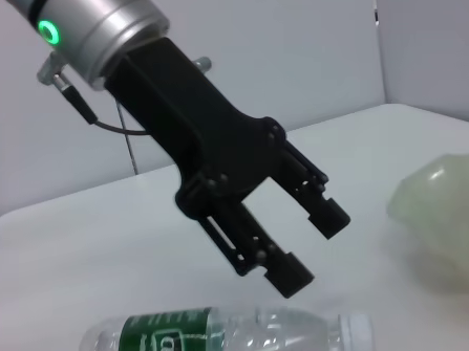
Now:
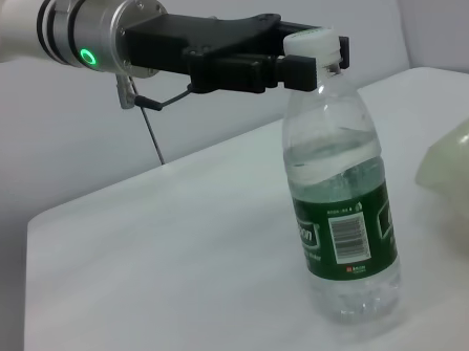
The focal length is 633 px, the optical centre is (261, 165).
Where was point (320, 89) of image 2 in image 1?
moved
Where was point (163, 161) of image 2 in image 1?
[136, 171]
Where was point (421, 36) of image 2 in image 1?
[398, 73]
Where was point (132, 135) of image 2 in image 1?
[109, 143]
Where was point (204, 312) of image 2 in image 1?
hidden
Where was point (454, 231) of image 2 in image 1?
[419, 263]
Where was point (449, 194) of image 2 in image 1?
[417, 227]
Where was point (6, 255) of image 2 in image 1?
out of view
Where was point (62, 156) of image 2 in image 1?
[36, 158]
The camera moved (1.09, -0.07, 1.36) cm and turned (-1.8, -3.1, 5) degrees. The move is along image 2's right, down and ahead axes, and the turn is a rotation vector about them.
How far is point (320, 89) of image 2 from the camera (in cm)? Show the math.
Same point in image 1: it moved, so can't triangulate
Depth: about 36.8 cm
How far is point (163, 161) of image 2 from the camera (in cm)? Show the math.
Same point in image 1: (136, 171)
Lens distortion: small
With the camera's turn undone = (136, 171) rotated by (1.8, 3.1, -5) degrees = (171, 160)
Disparity in x = 171 - 163 = 8 px, too small to triangulate
Depth: about 88.3 cm
